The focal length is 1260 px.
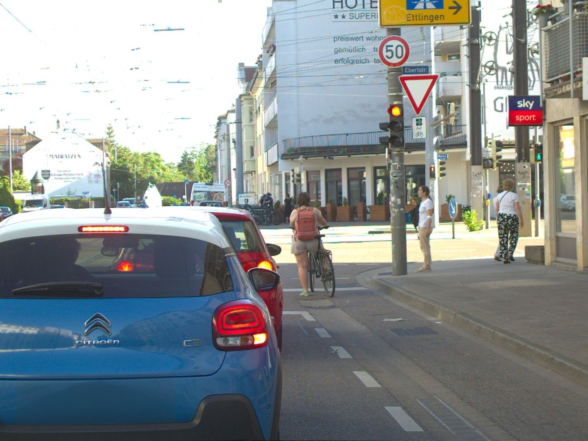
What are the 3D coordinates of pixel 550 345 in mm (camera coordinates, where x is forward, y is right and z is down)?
(11941, 2430, 1176)

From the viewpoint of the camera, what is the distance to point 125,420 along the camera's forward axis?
217 inches

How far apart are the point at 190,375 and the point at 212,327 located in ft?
0.77

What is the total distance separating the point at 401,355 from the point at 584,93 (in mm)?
8059

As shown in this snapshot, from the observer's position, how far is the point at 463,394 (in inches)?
394

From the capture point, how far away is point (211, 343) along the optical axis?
5.70 meters

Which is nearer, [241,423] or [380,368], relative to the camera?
[241,423]

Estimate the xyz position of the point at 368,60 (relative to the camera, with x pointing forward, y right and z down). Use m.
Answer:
(74.07, 4.40, -9.36)

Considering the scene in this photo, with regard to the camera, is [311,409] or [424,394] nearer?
[311,409]

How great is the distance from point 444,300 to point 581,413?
27.1 ft

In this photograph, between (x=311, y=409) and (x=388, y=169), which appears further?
(x=388, y=169)

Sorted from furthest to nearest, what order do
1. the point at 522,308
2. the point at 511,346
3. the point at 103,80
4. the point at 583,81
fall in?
the point at 103,80
the point at 583,81
the point at 522,308
the point at 511,346

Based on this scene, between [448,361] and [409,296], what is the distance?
7369 mm

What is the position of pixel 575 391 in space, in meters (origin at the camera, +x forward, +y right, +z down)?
(9.93, 2.21, 1.33)

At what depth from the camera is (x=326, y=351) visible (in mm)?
13005

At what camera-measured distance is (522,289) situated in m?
18.2

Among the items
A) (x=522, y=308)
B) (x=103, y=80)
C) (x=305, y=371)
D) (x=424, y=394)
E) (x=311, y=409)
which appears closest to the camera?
(x=311, y=409)

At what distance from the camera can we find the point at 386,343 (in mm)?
13859

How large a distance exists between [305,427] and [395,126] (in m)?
66.4

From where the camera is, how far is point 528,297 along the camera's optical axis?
17041mm

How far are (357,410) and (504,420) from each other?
1.13 meters

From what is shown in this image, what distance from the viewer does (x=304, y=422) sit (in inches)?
347

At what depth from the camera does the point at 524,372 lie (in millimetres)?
11050
